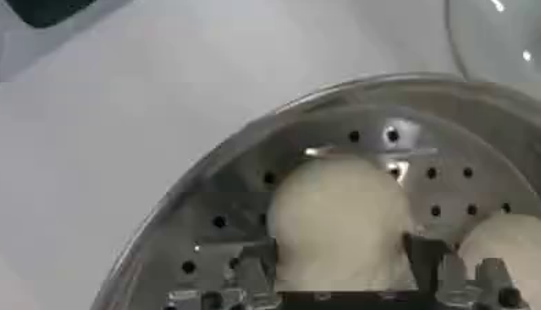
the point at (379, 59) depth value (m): 0.427
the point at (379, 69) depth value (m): 0.427
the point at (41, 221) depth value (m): 0.385
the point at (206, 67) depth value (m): 0.407
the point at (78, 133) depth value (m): 0.392
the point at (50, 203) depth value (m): 0.387
